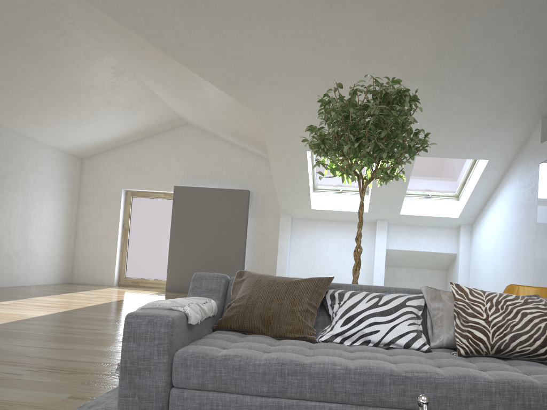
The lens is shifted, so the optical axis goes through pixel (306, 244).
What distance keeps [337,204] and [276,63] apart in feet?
11.9

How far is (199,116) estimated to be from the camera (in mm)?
8821

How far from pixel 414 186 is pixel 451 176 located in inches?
27.0

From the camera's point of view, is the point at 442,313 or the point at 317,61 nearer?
the point at 442,313

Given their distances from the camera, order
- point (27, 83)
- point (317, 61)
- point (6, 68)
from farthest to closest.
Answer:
point (27, 83) → point (6, 68) → point (317, 61)

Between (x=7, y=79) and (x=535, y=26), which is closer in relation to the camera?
(x=535, y=26)

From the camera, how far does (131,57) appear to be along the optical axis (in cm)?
665

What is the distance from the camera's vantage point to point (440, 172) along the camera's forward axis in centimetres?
806

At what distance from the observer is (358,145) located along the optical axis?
285cm

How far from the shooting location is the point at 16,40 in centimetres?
611

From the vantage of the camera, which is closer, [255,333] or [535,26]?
[255,333]

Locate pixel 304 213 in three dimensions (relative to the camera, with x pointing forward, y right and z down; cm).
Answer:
(908, -4, -58)

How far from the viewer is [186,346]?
1.96 metres

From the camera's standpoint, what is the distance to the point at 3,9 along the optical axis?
5521mm

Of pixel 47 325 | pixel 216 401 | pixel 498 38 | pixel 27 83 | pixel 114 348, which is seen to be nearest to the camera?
pixel 216 401

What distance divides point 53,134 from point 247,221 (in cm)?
401

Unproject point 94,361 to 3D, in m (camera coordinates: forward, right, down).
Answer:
(3.30, -1.47, 0.82)

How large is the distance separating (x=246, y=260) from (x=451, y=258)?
4.23 m

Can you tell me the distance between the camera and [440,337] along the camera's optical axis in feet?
7.57

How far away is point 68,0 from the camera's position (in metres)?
5.33

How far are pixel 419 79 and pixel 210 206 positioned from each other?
18.4 feet

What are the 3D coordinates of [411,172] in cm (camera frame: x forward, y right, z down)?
(745, 166, -113)

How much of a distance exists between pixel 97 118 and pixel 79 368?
7.08 meters
